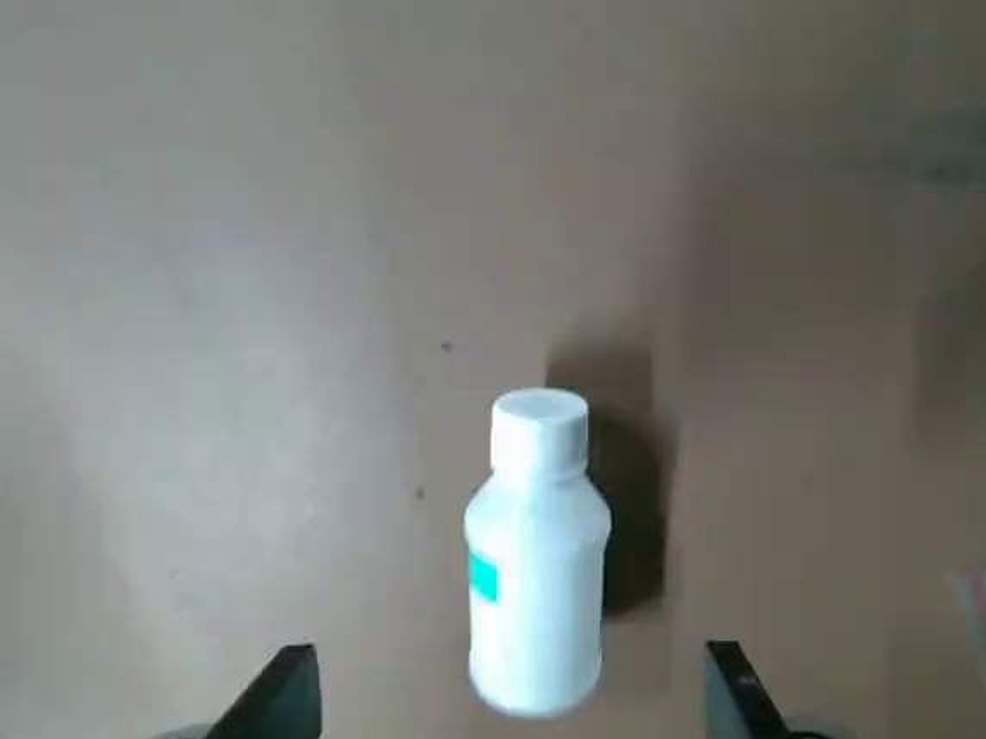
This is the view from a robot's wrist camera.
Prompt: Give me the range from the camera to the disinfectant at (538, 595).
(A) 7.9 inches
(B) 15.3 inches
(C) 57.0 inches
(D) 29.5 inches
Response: A

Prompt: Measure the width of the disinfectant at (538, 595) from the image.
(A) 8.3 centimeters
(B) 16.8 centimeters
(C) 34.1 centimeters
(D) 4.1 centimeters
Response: D

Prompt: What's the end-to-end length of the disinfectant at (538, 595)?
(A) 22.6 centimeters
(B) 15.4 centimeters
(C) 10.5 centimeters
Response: C

